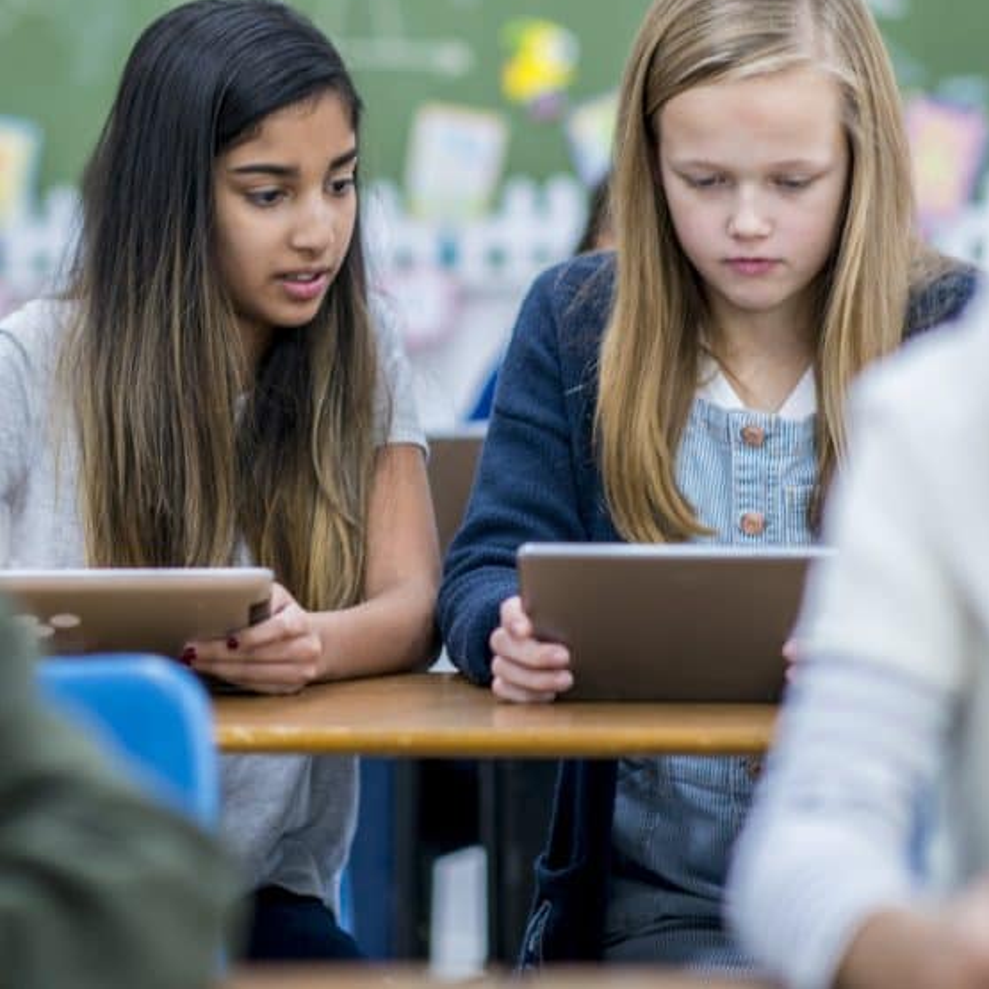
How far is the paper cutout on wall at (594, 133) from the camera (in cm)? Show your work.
Edge pixels: (593, 98), (586, 186)
Real size ≈ 10.7 cm
Size in the image = sqrt((593 - 586)^2 + (186 - 98)^2) = 88 px
Focal length ≈ 4610 px
Depth = focal length * real size / size in the image = 4610 * 10.7 / 88 = 560.5 cm
